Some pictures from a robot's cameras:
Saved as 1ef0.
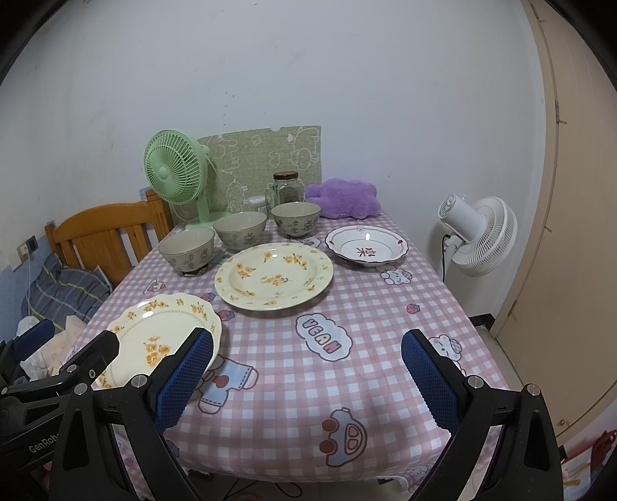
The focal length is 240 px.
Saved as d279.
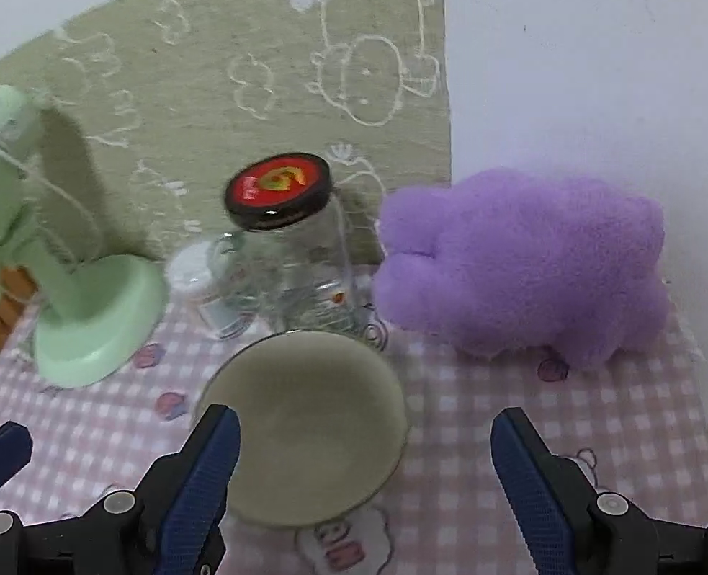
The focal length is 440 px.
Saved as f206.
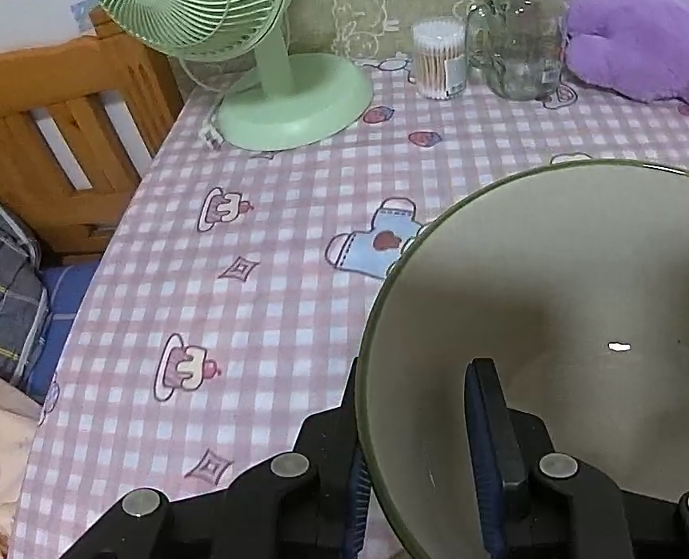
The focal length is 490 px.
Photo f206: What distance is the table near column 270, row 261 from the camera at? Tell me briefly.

Looks like 388 mm.

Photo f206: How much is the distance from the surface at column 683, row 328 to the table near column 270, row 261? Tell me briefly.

approx 312 mm

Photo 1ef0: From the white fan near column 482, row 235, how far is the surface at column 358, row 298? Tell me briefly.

Around 530 mm.

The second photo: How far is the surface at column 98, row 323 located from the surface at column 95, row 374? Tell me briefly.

The distance is about 53 mm.

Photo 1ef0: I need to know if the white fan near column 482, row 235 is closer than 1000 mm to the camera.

Yes.

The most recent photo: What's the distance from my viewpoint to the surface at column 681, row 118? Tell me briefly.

About 414 mm from the camera.

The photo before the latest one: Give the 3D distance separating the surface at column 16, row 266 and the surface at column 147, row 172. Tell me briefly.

It comes to 158 mm.

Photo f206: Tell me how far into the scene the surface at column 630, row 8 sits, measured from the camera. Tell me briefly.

Close to 400 mm.

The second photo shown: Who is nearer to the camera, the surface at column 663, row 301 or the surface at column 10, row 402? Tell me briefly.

It looks like the surface at column 663, row 301 is nearer.

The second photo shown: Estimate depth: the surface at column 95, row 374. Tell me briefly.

362 mm.

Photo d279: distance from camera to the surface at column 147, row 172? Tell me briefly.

It's about 388 mm away.

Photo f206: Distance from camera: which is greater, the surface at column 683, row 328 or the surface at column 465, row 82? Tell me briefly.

The surface at column 465, row 82 is further away.

